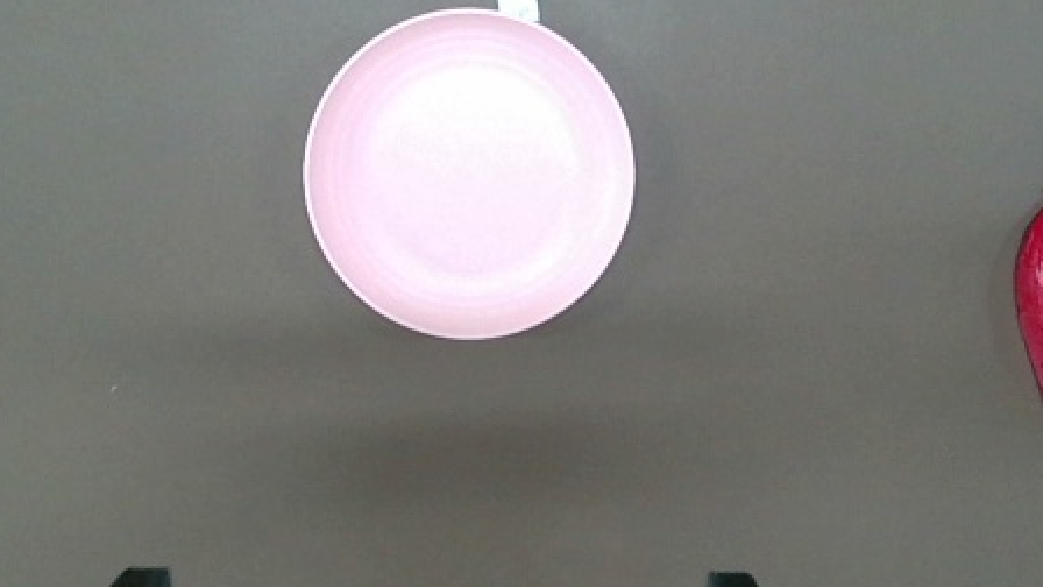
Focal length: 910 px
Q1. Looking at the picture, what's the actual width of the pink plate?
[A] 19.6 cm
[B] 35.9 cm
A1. [A] 19.6 cm

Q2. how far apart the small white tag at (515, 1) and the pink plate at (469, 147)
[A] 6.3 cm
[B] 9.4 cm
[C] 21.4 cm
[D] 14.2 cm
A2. [B] 9.4 cm

